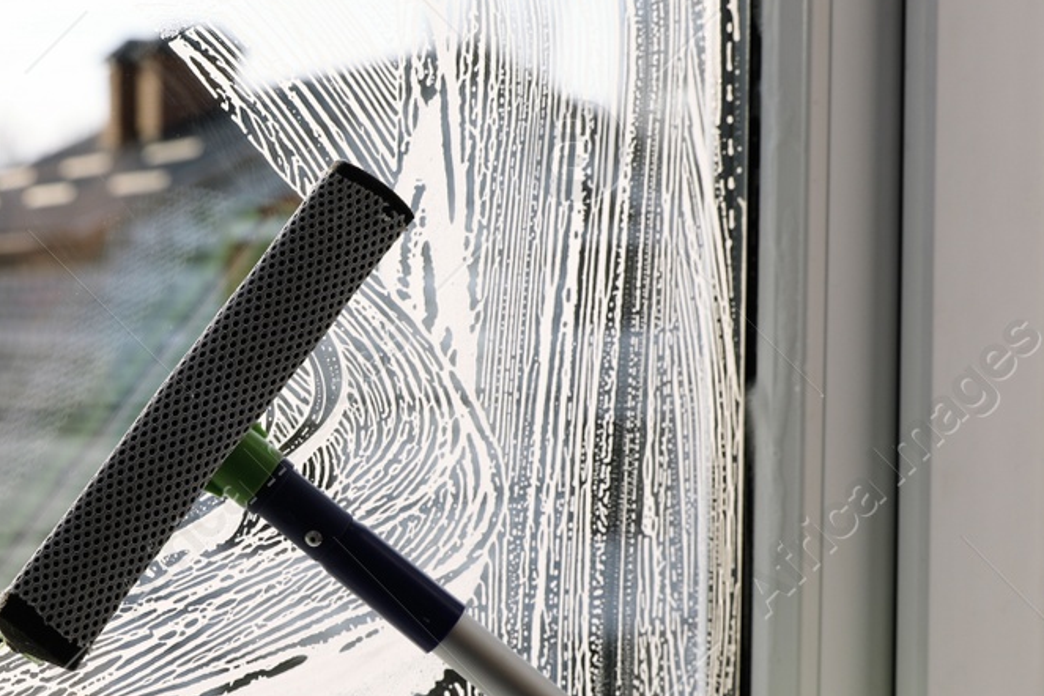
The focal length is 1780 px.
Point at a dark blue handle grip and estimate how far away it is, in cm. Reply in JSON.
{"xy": [356, 558], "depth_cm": 81.5}
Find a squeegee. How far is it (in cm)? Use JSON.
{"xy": [310, 520], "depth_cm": 81.1}
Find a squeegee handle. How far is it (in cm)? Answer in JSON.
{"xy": [487, 663], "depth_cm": 84.0}
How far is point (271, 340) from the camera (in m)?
0.768
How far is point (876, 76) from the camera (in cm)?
112.5
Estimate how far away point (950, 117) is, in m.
1.101
